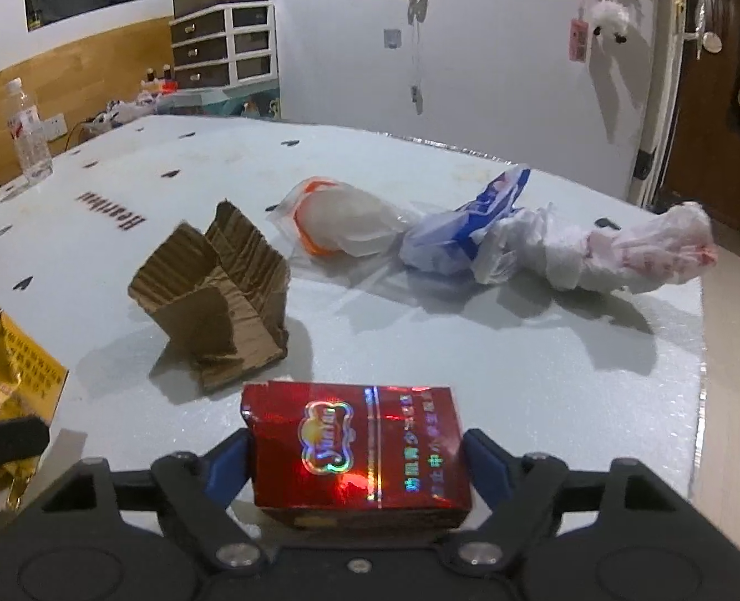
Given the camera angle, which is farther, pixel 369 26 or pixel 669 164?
pixel 669 164

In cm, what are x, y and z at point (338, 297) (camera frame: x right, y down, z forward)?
(-2.0, -0.2, 26.8)

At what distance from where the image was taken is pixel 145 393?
0.670ft

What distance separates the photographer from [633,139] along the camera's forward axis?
2.448 feet

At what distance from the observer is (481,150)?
39.93 inches

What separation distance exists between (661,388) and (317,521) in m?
0.205

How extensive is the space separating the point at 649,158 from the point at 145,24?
1.817 m

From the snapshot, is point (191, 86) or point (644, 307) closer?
point (644, 307)

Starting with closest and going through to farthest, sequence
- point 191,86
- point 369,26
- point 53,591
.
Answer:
point 53,591 < point 369,26 < point 191,86

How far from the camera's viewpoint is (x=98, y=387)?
0.680 feet

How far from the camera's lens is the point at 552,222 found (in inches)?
10.53

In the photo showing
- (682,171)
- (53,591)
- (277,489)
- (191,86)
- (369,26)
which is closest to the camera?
(53,591)

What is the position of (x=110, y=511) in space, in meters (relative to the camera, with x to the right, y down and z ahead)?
(-0.051, 0.040, 0.061)

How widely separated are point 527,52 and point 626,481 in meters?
1.001

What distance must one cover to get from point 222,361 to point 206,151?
0.469 m

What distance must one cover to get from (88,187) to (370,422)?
62.2 centimetres

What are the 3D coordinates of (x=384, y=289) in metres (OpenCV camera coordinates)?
(0.010, -0.008, 0.274)

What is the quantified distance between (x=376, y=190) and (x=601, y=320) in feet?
0.823

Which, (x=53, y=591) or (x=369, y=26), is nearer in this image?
(x=53, y=591)

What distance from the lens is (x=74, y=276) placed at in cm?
31.0

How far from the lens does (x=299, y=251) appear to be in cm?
31.5

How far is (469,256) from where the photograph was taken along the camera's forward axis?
9.84 inches

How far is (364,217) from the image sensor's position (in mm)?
270
